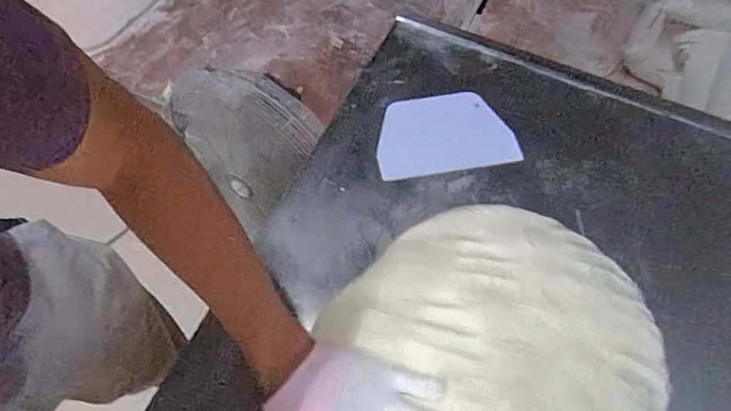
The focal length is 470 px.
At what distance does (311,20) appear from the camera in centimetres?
171.2

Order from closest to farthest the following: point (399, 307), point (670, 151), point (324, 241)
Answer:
point (399, 307), point (324, 241), point (670, 151)

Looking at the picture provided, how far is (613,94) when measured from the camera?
70.1 centimetres

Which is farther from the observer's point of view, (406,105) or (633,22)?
(633,22)

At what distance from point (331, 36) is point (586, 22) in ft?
3.031

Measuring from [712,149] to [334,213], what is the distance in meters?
0.526

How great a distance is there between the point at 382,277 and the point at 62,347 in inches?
15.25

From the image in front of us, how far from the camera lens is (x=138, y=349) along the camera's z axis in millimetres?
635

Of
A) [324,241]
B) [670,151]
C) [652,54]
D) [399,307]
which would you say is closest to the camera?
[399,307]

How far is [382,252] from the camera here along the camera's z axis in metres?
0.567

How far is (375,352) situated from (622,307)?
283mm

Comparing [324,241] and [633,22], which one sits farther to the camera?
[633,22]

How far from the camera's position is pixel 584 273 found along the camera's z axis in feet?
1.783

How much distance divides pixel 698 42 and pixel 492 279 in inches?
52.06

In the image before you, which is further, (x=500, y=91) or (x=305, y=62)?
(x=305, y=62)

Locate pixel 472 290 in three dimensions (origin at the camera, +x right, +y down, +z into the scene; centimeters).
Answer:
(11.8, 9.4, 52.0)

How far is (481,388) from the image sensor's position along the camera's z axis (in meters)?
0.460

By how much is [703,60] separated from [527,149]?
3.668 feet

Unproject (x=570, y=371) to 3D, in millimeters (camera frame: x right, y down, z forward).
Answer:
(207, 168, 476)

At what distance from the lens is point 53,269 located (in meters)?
0.541

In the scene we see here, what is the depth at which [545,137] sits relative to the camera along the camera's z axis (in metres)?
0.665

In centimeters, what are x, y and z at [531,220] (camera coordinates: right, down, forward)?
(20.3, 1.8, 57.8)

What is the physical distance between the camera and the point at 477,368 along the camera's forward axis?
0.471 meters
